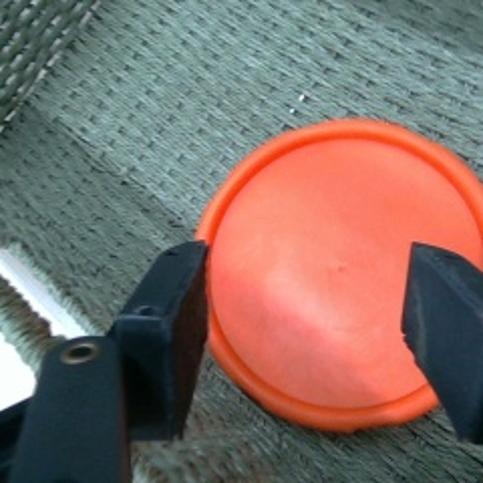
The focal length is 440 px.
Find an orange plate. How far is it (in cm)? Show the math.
Position in the image: (347, 190)
Edge pixels: (262, 403), (424, 138)
Span in the image = sqrt((424 - 262)^2 + (403 - 138)^2) = 311 px
Real span ≈ 14.6 cm
Depth = focal length * real span / span in the image = 440 * 14.6 / 311 = 20.7 cm
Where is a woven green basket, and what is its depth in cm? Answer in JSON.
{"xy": [51, 121], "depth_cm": 31.5}
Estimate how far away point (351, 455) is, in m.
0.21
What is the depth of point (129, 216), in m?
0.28
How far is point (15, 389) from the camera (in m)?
0.28
